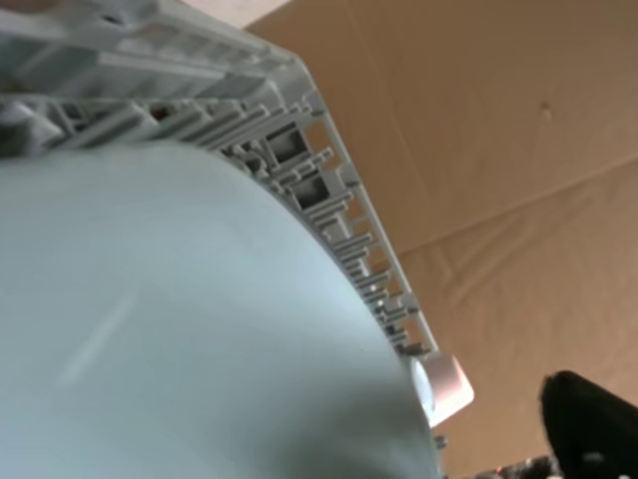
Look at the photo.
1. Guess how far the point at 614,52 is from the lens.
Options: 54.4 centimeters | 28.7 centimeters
54.4 centimeters
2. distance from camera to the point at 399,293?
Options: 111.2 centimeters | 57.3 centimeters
57.3 centimeters
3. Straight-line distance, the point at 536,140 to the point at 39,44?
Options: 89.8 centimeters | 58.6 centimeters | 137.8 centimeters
58.6 centimeters
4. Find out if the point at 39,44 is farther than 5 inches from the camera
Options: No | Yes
Yes
